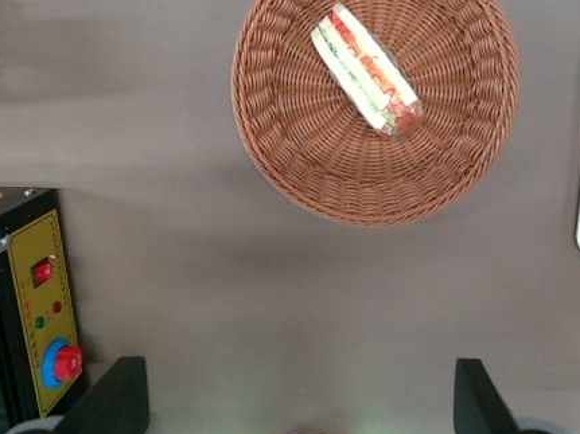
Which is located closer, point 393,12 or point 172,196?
point 393,12

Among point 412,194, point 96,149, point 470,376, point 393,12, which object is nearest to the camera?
point 470,376

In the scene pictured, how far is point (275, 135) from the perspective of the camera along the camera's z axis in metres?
0.581

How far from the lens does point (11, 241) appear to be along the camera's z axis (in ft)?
1.897

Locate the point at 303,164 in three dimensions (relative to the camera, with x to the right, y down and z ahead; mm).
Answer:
(17, -60, 593)

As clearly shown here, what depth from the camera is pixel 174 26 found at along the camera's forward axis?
58.3 cm

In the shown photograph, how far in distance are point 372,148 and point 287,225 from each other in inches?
5.58

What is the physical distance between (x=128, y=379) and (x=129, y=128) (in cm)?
53.0

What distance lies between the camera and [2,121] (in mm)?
648

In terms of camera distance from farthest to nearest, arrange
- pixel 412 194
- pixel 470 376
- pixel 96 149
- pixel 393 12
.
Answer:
pixel 96 149
pixel 412 194
pixel 393 12
pixel 470 376

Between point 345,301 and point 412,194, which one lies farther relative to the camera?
point 345,301

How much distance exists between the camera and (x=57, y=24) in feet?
1.973

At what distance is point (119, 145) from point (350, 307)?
34.5 centimetres

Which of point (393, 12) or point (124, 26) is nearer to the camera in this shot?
point (393, 12)

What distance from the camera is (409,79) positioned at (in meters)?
0.546

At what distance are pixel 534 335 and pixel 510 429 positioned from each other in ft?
1.997

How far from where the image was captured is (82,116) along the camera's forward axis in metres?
0.632

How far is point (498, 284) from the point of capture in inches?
24.84

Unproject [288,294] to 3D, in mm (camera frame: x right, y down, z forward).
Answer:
(0, 99, 674)

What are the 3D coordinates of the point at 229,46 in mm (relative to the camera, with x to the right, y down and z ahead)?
(-66, -190, 582)

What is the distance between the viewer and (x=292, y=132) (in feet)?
1.939

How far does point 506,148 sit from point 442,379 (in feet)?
1.049

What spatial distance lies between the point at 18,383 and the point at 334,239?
15.16 inches
